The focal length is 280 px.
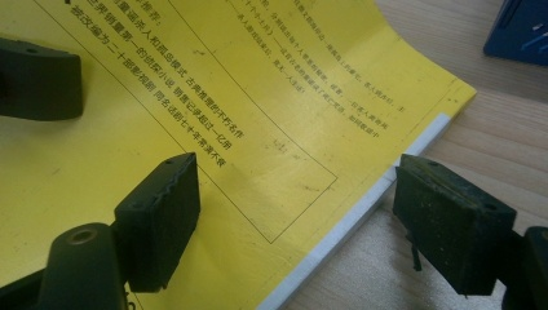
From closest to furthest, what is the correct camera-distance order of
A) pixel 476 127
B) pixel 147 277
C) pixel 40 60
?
pixel 147 277
pixel 40 60
pixel 476 127

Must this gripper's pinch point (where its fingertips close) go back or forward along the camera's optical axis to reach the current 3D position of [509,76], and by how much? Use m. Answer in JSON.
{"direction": "forward", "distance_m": 0.020}

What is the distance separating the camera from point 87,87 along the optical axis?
0.311 feet

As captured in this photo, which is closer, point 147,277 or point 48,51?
point 147,277

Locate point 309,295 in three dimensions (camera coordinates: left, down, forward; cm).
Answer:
(-1.2, 4.8, 9.6)

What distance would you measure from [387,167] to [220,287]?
6.2cm

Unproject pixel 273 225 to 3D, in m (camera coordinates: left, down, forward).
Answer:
(0.000, 0.021, 0.084)

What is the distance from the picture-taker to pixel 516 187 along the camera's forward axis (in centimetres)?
10.3

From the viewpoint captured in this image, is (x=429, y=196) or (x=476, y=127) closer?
(x=429, y=196)

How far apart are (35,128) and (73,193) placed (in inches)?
0.95

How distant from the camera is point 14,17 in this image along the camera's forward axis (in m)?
0.096

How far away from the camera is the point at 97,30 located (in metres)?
0.103

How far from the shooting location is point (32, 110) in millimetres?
92

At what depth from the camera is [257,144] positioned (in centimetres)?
10.0

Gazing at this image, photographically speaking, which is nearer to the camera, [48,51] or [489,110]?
[48,51]

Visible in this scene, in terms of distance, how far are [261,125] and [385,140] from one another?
0.044 m

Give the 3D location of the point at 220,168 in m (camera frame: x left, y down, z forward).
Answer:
(0.018, 0.005, 0.097)

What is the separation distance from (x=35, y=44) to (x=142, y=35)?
34mm

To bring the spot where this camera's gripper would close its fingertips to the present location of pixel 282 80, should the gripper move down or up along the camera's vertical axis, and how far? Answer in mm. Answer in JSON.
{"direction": "up", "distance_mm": 36}

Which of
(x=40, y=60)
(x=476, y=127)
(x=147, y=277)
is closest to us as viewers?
(x=147, y=277)

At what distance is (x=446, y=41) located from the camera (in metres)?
0.153

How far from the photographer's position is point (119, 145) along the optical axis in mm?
99

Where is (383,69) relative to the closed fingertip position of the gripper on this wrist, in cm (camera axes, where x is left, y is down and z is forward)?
(-3.5, -4.1, 0.0)

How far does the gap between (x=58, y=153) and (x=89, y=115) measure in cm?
1.6

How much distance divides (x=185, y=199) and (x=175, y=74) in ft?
0.161

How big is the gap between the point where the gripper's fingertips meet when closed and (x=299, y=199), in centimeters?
2.6

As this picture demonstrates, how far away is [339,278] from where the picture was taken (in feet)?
0.319
